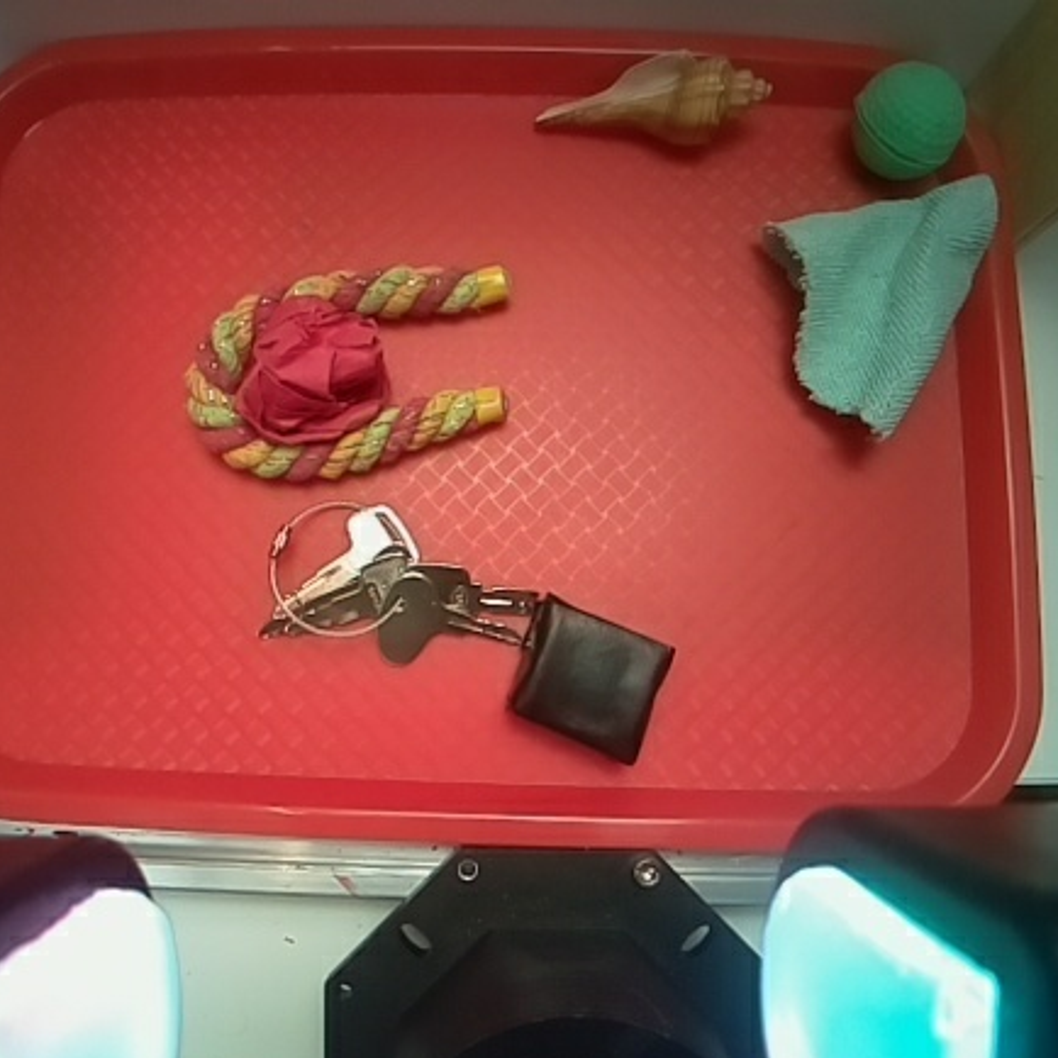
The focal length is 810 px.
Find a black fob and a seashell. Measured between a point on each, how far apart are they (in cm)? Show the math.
Black fob: at (591, 676), depth ≈ 26.8 cm
Seashell: at (664, 98), depth ≈ 28.6 cm
Gap in the image plane ≈ 21.2 cm
Depth gap = 28.6 - 26.8 = 1.8 cm
Straight-line distance = √(gap in the image plane² + depth gap²) = √(21.2² + 1.8²) = 21.3 cm
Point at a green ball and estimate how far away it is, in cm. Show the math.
Pixel: (910, 118)
Edge pixels: (910, 62), (910, 181)
Size in pixels = 181 - 62 = 119 px
Actual size ≈ 4.2 cm
Depth = focal length · actual size / size in pixels = 810 · 4.2 / 119 = 28.6 cm
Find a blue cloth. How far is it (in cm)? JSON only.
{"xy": [895, 298], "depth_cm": 27.8}
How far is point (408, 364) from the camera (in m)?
0.30
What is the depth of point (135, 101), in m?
0.31
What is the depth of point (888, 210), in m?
0.29
